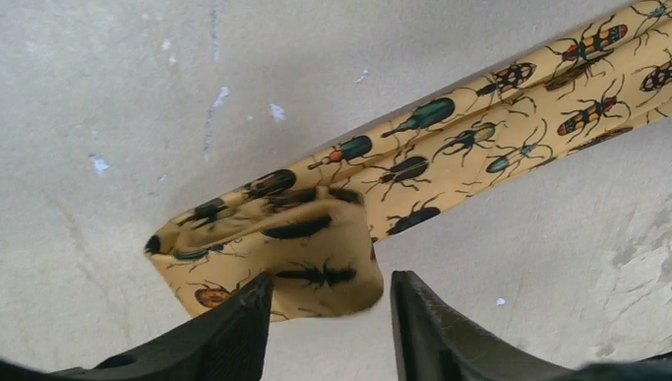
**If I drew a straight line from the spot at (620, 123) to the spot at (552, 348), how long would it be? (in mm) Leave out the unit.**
154

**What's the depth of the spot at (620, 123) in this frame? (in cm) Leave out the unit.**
19

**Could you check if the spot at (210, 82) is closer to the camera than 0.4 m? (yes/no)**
Yes.

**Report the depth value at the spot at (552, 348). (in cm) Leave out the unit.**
26

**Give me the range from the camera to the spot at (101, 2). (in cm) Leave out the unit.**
15

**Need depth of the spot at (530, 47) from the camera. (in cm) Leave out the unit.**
18

